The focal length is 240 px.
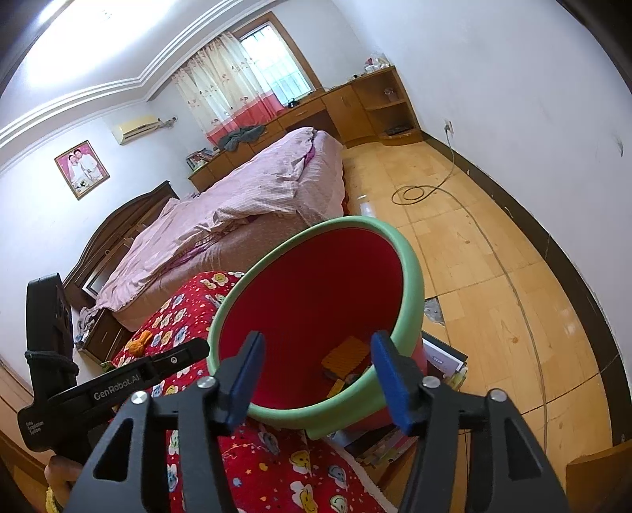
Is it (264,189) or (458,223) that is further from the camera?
(458,223)

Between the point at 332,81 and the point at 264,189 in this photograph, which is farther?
the point at 332,81

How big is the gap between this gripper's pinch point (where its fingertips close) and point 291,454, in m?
0.17

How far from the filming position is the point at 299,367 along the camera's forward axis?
0.39m

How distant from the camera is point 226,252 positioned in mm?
944

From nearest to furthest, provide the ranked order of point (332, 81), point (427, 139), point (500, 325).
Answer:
point (500, 325)
point (427, 139)
point (332, 81)

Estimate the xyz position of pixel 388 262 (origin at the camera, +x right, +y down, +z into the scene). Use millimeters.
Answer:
(82, -13, 268)

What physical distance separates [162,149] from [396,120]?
3261 millimetres

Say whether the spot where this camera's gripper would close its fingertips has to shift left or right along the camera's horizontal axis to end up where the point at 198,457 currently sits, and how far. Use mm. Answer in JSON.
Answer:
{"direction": "left", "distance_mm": 33}

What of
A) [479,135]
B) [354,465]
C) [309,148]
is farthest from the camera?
[309,148]

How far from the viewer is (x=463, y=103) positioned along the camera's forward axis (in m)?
0.82

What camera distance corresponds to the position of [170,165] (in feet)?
9.54

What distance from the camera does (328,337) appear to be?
0.43m

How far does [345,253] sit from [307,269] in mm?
62

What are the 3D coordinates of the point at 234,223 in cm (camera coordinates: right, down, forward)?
(-32.8, -20.3, 90.9)

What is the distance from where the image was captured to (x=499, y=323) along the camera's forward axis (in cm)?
60.0

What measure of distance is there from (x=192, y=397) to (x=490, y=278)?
3.111 feet

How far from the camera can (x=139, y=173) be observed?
7.721 ft

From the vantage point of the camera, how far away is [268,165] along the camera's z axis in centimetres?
126.1

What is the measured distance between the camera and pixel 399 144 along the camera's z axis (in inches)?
82.30

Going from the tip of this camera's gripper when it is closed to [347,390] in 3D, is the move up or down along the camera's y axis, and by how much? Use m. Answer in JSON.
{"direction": "down", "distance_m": 0.046}

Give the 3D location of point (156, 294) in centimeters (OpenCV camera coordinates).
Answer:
(-93.5, 12.0, 118.8)

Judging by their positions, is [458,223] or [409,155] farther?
[409,155]

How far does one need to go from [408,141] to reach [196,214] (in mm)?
2017

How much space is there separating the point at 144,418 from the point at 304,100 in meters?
3.47

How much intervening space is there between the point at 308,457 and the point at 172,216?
274.1 cm

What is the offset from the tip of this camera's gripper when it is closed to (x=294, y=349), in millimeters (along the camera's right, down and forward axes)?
(-38, 87, 258)
